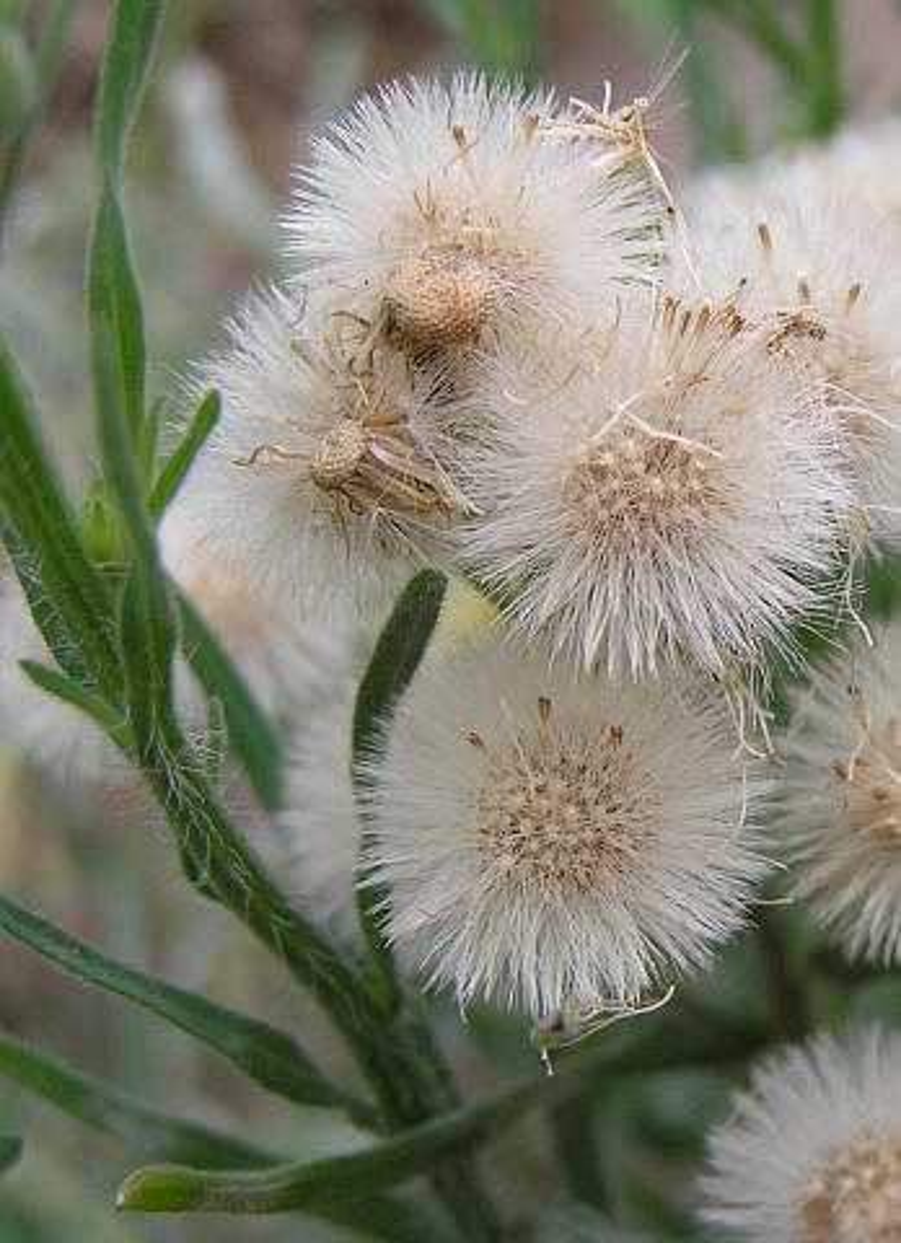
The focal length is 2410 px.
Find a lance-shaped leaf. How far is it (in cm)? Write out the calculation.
Position in the image: (374, 721)
Edge pixels: (389, 1011), (420, 571)
Apparent span = sqrt((420 - 389)**2 + (1011 - 571)**2) = 441 px
Actual span ~ 1.6 cm
Distance = focal length * actual span / apparent span = 2410 * 1.6 / 441 = 8.7 cm
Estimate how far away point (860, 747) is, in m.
0.091
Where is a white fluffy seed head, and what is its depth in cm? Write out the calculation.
Position in the image: (557, 832)
Edge pixels: (376, 796), (765, 868)
Apparent span = sqrt((765 - 376)**2 + (868 - 796)**2) = 396 px
Actual span ~ 1.5 cm
Distance = focal length * actual span / apparent span = 2410 * 1.5 / 396 = 9.1 cm
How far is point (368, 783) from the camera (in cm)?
9.1
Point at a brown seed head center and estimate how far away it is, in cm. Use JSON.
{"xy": [557, 811], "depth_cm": 8.8}
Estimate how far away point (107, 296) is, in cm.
9.1
